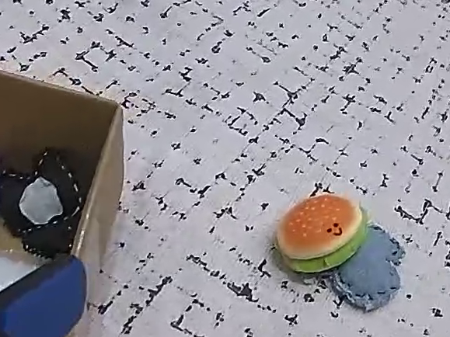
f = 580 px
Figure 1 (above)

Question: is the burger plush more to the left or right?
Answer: Right.

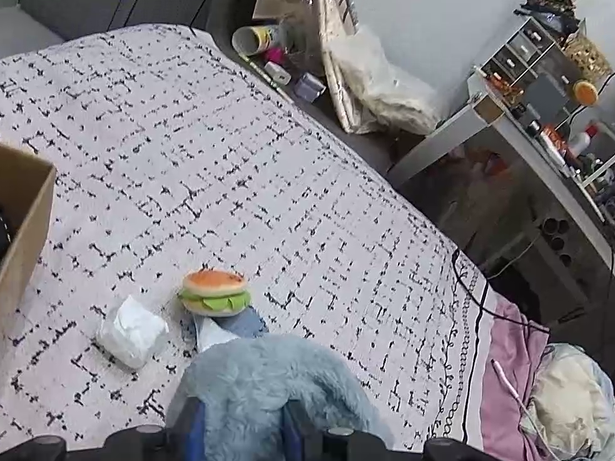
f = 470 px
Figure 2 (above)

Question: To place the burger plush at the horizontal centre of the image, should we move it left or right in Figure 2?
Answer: Right.

